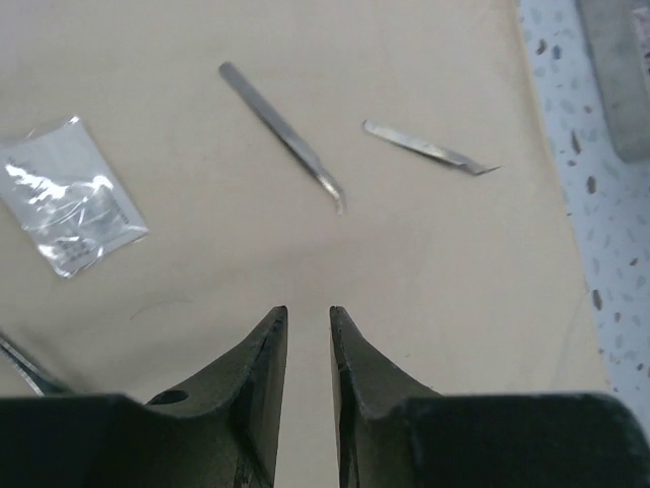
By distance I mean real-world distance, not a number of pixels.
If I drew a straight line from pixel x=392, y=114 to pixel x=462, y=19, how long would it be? It's about 118 millimetres.
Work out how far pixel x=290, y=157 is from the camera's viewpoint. Its depth is about 252 millimetres.
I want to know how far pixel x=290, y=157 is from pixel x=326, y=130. That's roughly 33 millimetres.
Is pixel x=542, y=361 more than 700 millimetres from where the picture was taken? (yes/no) No.
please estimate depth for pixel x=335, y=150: I'd estimate 266 millimetres.
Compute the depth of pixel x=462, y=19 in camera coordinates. Its depth is about 325 millimetres.
